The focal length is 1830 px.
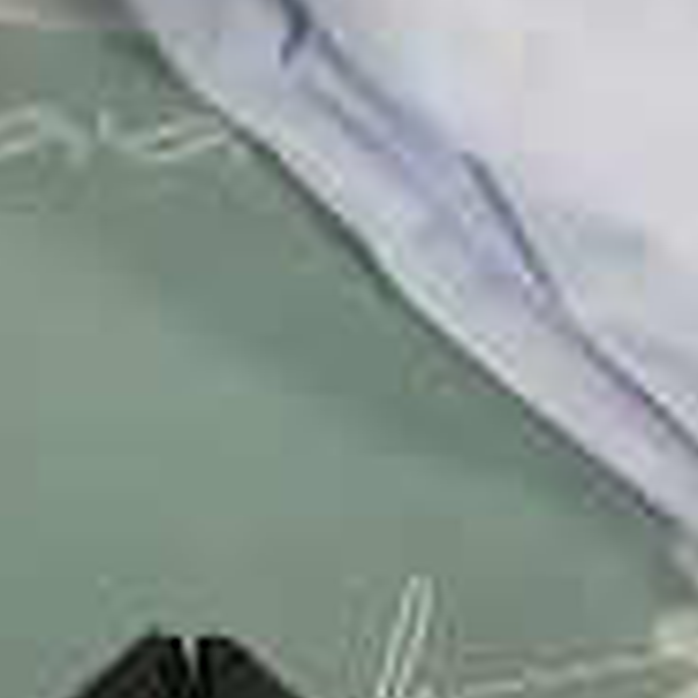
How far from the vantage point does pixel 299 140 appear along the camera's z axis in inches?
13.95

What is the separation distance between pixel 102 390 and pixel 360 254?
6.5 centimetres

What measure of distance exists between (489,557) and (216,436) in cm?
7.4

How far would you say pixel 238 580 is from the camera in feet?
1.138

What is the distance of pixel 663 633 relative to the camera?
418 mm

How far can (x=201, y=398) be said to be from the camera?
0.342m

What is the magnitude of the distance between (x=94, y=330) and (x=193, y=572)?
5.0cm

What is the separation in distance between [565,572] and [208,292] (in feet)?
0.361

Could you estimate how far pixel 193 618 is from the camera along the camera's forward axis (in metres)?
0.341

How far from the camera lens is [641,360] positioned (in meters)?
0.404

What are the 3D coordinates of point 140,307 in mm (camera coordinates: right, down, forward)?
(-38, -8, 333)

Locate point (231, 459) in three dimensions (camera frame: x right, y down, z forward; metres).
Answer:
(-0.022, 0.021, 0.346)

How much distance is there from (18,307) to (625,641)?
16.8cm

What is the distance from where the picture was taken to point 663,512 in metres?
0.418

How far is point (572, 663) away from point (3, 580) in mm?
141

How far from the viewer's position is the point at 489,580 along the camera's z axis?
0.386m

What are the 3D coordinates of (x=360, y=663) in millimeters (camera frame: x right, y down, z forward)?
(2, 63, 365)

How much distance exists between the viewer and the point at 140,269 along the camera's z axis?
0.333 m
